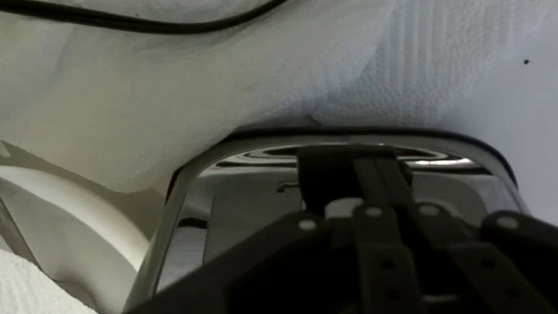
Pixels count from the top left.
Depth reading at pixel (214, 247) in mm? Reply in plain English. Approximately 179 mm.
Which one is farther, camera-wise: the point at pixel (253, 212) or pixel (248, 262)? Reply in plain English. It would be the point at pixel (253, 212).
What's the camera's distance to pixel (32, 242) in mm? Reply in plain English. It's 277 mm away.
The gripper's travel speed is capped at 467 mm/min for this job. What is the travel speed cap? The travel speed is capped at 467 mm/min.
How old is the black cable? Can't tell from the photo.
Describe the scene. A dark gripper reaches over a shiny metal object with rounded corners. Crumpled white, textured paper or cloth lies beside it, with a black cable across the top. A pale curved object is partly visible at the left.
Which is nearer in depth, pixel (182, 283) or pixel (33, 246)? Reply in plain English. Pixel (182, 283) is the nearer one.
